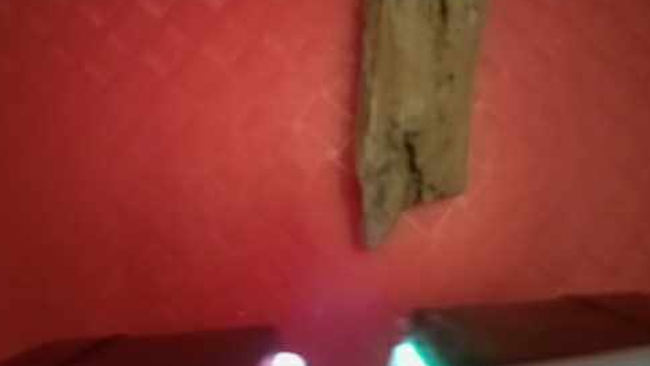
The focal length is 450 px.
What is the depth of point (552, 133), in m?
0.086
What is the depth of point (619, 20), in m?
0.087
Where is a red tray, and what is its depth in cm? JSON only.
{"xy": [120, 107], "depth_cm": 8.1}
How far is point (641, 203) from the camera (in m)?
0.088
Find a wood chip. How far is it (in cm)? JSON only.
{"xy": [422, 53], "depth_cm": 7.7}
